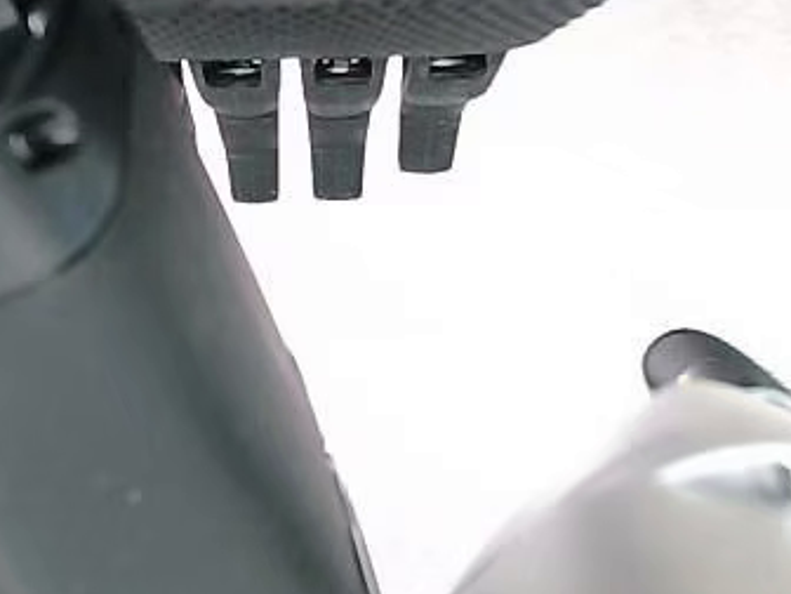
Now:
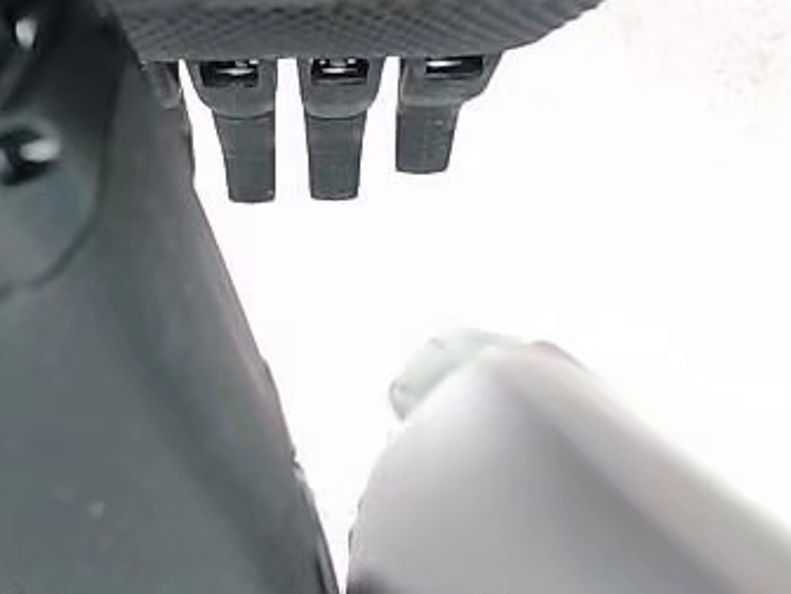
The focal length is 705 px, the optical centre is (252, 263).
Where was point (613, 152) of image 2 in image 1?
[694, 111]
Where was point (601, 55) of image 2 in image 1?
[673, 27]
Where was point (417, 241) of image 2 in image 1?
[520, 212]
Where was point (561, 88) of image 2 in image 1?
[639, 61]
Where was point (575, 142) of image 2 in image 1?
[658, 107]
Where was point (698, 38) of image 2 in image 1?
[762, 2]
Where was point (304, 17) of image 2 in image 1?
on the gripper
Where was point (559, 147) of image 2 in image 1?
[643, 113]
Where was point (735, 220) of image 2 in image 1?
out of view
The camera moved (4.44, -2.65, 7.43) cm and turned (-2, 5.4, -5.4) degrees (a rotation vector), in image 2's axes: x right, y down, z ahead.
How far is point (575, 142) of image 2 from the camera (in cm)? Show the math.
Match in image 1: (658, 107)
Lens distortion: small
Corrected for the turn = (658, 107) rotated by (2, -5.4, 5.4) degrees = (590, 124)
Parallax in y = 124 - 142 = -18 px
Pixels from centre = 124 - 263 = -139 px
Depth = (focal length × move down - pixels from centre × move ahead) / parallax = (705 × (-2.65) - (-139) × 7.43) / (-18) = (-1868.25 - (-1032.77)) / (-18) = -835.48 / (-18) = 46.4 cm
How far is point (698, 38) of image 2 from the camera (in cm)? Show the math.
Match in image 1: (762, 2)
Lens distortion: small
Corrected for the turn = (762, 2) rotated by (2, -5.4, 5.4) degrees = (694, 35)
Parallax in x = 694 - 698 = -4 px, too small to triangulate
Estimated depth ≈ 44.4 cm
